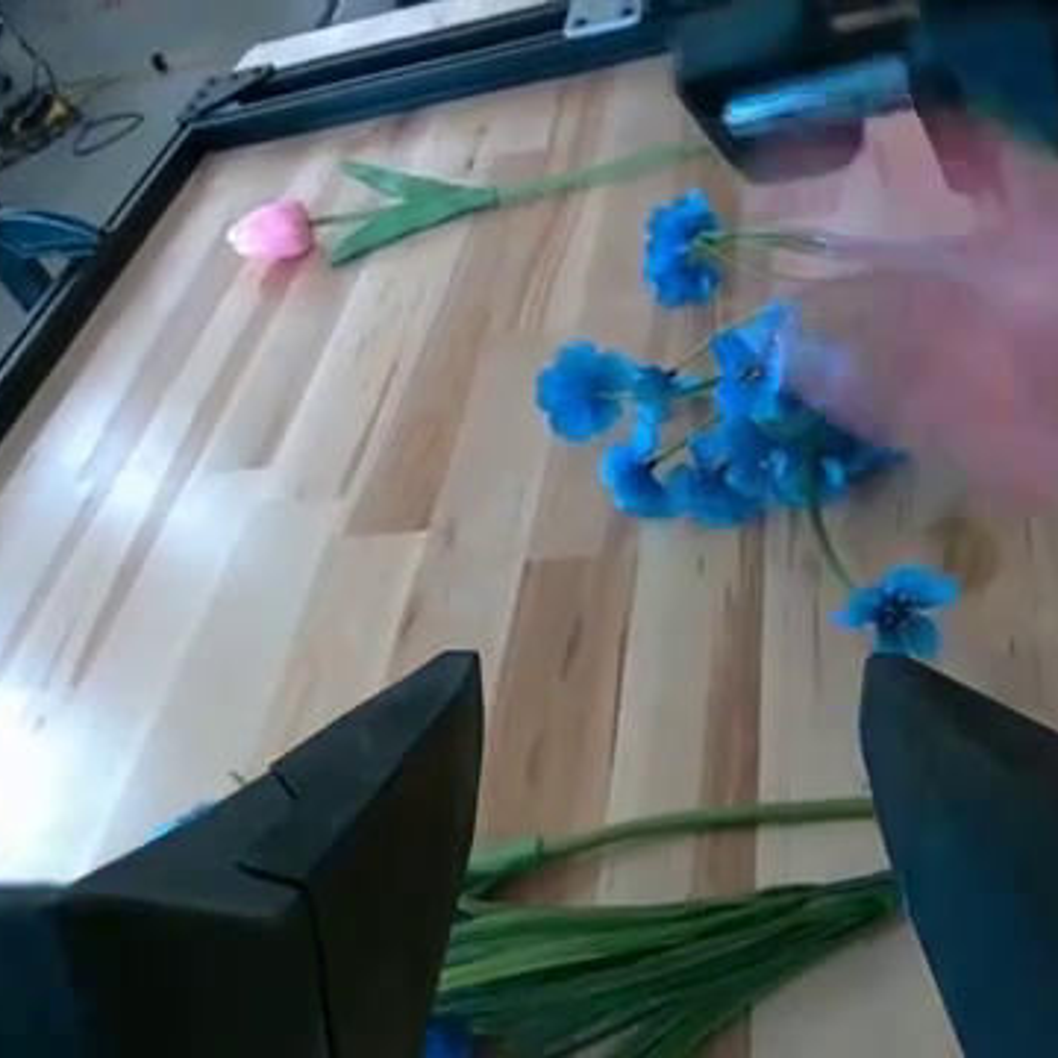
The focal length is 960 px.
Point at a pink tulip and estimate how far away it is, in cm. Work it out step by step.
Location: (274, 236)
Endpoints: (231, 243), (308, 224)
Size in the image = √((308 - 231)² + (243 - 224)²) = 79 px
Real size ≈ 4.6 cm
Distance = focal length · real size / size in the image = 960 · 4.6 / 79 = 55.9 cm
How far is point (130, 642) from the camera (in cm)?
38.2
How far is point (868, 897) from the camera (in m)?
0.243
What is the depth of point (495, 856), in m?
0.273
